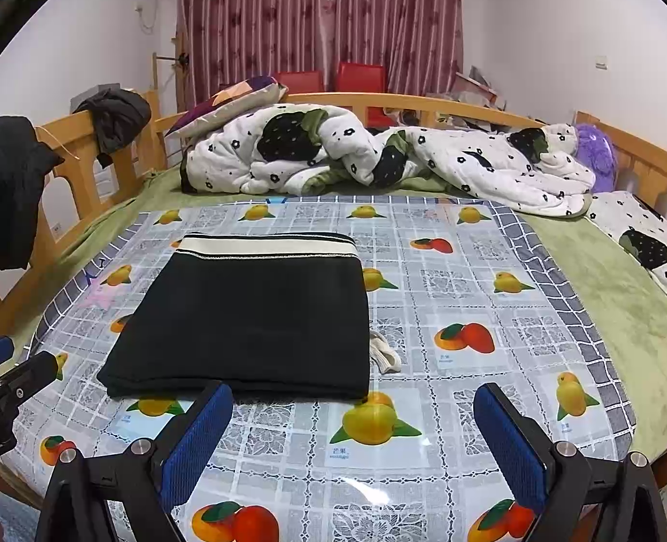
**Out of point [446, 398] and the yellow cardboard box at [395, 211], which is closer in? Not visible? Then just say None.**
None

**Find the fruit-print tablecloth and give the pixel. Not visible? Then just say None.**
[445, 310]

